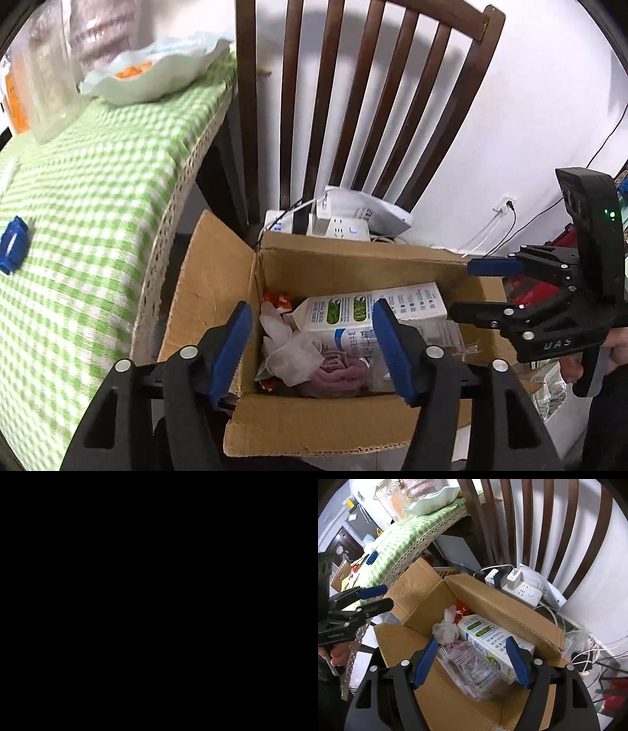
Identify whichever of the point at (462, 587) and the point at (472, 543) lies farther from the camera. the point at (472, 543)
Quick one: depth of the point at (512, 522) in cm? 24.4 cm
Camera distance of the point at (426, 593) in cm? 26.8 cm
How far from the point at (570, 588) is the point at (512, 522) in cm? 24.3 cm
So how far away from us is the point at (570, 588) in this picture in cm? 25.2 cm
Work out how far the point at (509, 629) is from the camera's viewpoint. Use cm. 24.0 cm
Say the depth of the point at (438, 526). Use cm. 24.5 cm
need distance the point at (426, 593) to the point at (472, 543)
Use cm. 32.8 cm
